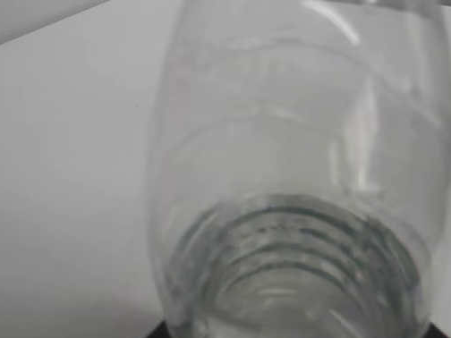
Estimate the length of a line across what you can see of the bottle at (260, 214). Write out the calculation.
Physical size: about 17.1 cm
Opposite edges: (148, 214), (444, 214)
Apparent size = 444 - 148 = 296 px
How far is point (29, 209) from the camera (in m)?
0.248
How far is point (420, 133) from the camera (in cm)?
33.2
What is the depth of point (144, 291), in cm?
20.7
